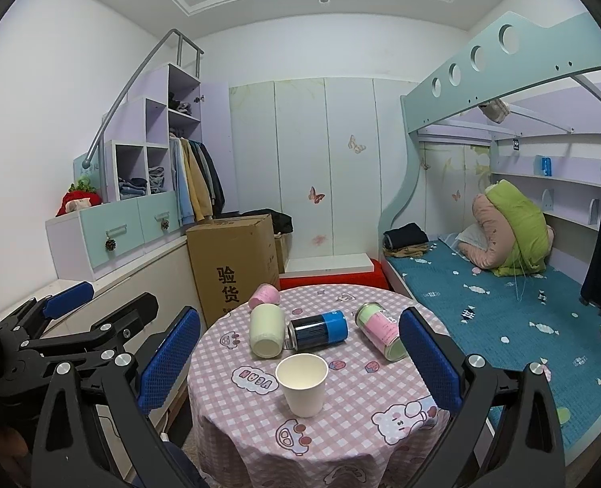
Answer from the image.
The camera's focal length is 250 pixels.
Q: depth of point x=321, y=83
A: Approx. 5.4 feet.
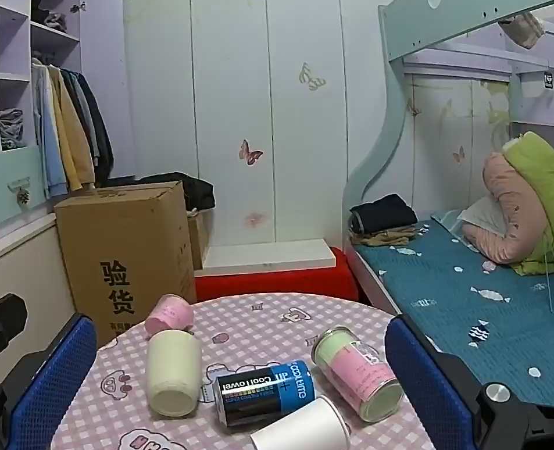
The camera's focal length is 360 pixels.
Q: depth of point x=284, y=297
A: Approx. 2.3 feet.
